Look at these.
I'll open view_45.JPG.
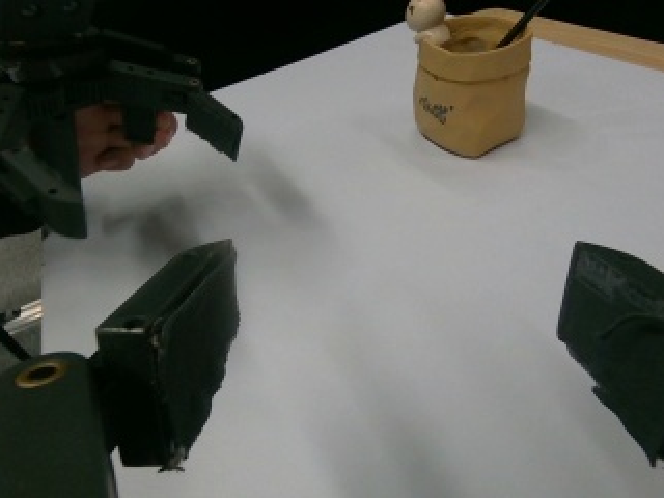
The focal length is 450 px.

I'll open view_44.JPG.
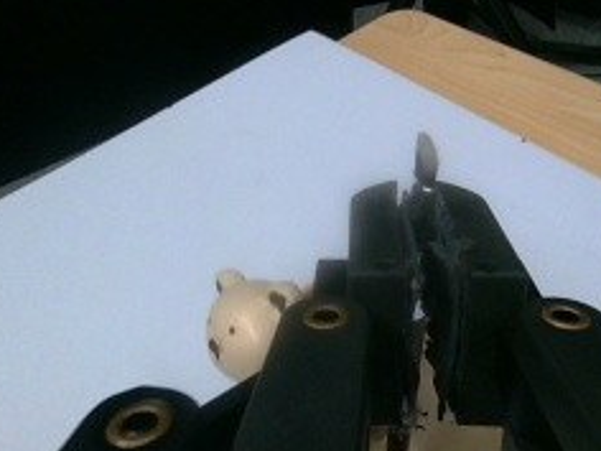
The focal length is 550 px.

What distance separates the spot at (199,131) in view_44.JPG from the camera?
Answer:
That's 358 mm.
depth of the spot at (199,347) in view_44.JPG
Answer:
251 mm, roughly.
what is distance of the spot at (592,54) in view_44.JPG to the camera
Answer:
The depth is 1286 mm.
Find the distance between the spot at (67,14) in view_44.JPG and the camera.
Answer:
Close to 976 mm.
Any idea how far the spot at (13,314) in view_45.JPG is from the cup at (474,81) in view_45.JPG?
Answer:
About 1472 mm, straight-line.
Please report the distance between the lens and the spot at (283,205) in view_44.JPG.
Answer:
301 mm.
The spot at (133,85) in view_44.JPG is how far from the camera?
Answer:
Its depth is about 1109 mm.
